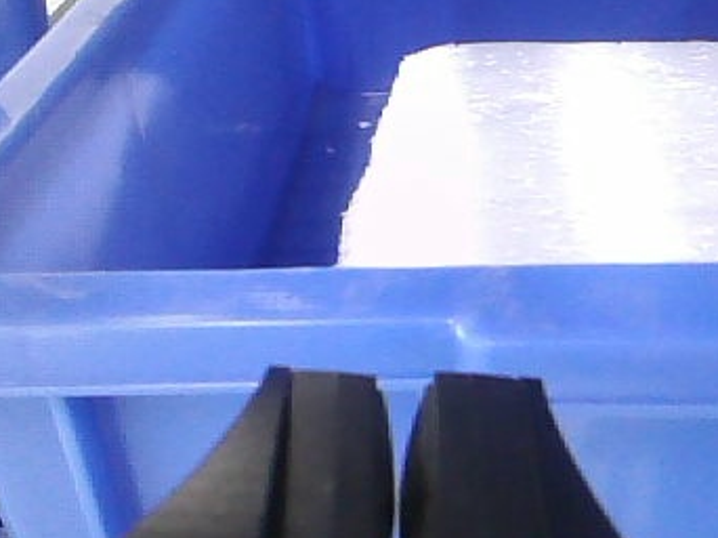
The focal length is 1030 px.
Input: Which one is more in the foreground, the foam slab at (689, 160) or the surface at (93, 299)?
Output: That's the surface at (93, 299).
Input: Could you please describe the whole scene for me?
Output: A blue plastic bin fills most of the view, and a white, flat, slab-like item with a rough left edge lies inside it. Two dark gripper fingers reach up from the bottom of the picture, in front of the bin's near wall. The light is bright, and the white surface looks washed out in places.
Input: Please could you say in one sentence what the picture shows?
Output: The picture shows a blue plastic bin holding a white, flat, slab-like item, with two dark gripper fingers in the foreground.
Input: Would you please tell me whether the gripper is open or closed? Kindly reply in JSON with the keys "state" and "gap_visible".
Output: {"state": "nearly closed", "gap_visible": true}
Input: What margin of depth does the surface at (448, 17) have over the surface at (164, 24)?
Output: It's 0.261 m farther away.
